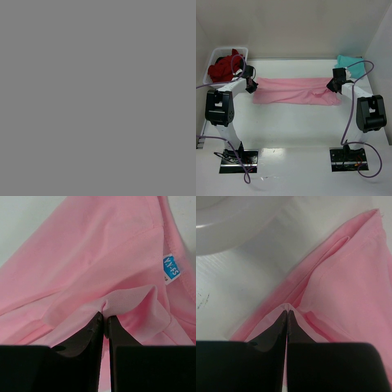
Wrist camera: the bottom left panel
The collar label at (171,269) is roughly 1.4 cm across.
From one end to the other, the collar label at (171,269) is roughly 2.5 cm.
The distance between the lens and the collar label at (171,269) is 17.8 cm.
